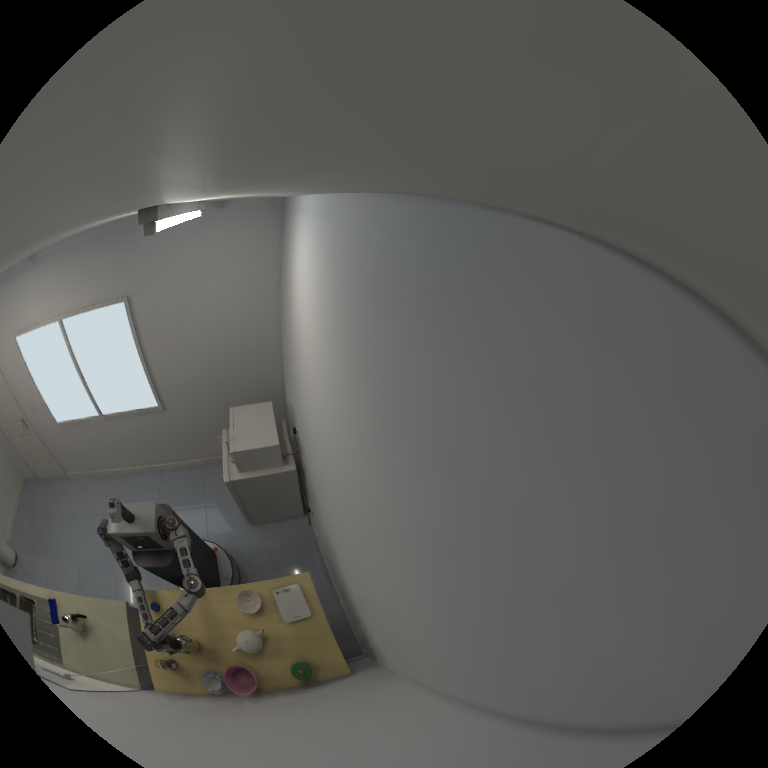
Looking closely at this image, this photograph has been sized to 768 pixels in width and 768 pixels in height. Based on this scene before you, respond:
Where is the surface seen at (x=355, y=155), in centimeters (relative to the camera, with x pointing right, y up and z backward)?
(-1.1, 8.7, -7.8)

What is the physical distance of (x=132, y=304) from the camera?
137.5 cm

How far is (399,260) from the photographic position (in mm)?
309

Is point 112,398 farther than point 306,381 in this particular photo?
Yes

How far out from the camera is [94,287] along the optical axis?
1.111m

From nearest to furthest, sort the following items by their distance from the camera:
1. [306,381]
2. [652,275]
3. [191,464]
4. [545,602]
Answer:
1. [652,275]
2. [545,602]
3. [306,381]
4. [191,464]

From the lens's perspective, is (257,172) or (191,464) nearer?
(257,172)

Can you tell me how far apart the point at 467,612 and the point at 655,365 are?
1.154 ft

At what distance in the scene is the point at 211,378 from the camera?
207.8 cm

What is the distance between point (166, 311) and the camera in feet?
5.125

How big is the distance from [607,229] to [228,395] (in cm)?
267.8

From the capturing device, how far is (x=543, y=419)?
165mm

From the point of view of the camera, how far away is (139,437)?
2.005 metres

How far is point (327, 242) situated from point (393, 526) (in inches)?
25.00

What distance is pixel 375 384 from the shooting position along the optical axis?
0.430 meters

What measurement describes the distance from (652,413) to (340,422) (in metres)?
0.634

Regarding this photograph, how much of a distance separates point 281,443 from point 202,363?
0.973 m

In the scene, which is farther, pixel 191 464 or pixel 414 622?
pixel 191 464

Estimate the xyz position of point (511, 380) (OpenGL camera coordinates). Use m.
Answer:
(0.095, 0.003, -0.189)

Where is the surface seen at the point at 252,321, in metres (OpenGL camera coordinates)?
(-1.047, 0.498, -1.963)

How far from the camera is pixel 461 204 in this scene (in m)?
0.198

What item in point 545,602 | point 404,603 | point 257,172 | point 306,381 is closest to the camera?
point 257,172

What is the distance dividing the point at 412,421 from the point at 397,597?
0.468 metres
